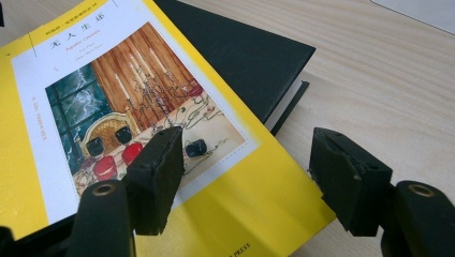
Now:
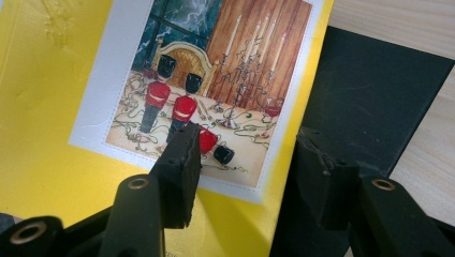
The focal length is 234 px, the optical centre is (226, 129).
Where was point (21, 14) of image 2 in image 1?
out of view
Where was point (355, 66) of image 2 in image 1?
[240, 54]
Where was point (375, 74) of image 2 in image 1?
[253, 60]
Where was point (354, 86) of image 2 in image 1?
[235, 71]
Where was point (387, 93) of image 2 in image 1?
[260, 76]
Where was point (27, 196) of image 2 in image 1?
out of view
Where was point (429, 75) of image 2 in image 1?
[294, 60]
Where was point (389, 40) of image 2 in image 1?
[293, 30]
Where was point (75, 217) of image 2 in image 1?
out of view
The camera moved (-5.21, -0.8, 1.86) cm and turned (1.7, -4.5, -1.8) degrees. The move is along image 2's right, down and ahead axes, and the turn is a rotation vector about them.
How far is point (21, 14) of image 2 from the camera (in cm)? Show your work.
Match in image 1: out of view, so can't triangulate
Depth ≈ 13.2 cm
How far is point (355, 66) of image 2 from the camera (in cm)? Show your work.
Match in image 1: (240, 54)
Lens distortion: small
Corrected for the turn = (240, 54) rotated by (-1.7, 4.5, 1.8) degrees = (261, 62)
Shift in x = 261 - 355 = -94 px
Pixels from centre = 261 - 226 = 35 px
Depth = (focal length × move right - pixels from centre × move ahead) / shift = (234 × (-5.21) - 35 × 1.86) / (-94) = (-1219.14 - 65.1) / (-94) = -1284.24 / (-94) = 13.7 cm
